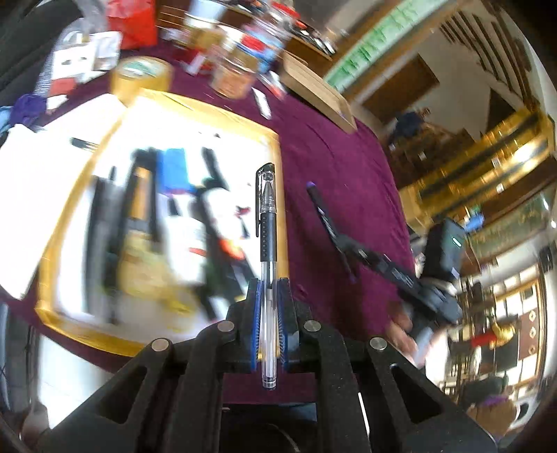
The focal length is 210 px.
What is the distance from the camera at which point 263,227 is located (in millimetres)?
120

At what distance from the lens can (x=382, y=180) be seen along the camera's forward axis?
62.1 centimetres

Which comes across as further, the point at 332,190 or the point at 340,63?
the point at 340,63

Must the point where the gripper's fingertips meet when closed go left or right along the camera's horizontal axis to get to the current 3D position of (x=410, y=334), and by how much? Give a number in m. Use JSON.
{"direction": "right", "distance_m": 0.163}

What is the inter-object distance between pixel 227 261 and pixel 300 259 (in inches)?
4.60

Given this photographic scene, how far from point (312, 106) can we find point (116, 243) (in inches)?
25.06

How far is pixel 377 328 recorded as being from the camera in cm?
33.5

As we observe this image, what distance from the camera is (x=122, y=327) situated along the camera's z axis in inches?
5.76

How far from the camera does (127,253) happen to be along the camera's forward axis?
6.86 inches

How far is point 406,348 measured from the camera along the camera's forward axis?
0.585 ft

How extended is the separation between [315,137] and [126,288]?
0.503 meters

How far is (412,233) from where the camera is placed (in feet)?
6.921

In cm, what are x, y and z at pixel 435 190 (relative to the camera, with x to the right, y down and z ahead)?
(179.6, -41.2, 176.4)

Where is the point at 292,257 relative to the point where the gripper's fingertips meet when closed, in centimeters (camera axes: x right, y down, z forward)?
(3.5, 0.5, 16.9)

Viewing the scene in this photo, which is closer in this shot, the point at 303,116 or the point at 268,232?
the point at 268,232

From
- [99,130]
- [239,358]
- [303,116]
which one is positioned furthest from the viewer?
[303,116]

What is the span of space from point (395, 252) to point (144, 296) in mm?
537

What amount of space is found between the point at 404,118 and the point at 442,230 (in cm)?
350.0

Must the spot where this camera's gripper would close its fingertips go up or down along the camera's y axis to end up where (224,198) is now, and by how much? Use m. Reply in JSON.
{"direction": "up", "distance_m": 0.074}

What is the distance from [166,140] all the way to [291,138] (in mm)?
266

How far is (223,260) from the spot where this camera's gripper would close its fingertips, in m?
0.109

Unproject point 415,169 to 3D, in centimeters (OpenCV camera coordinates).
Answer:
(232.2, -94.3, 272.6)

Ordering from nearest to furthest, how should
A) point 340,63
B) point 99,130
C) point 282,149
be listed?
point 99,130 < point 282,149 < point 340,63

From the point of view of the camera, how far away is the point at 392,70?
9.799ft

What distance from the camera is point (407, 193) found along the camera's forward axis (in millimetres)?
2094

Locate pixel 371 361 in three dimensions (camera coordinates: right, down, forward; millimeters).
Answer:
(38, 48, 60)

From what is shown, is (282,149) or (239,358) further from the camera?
(282,149)
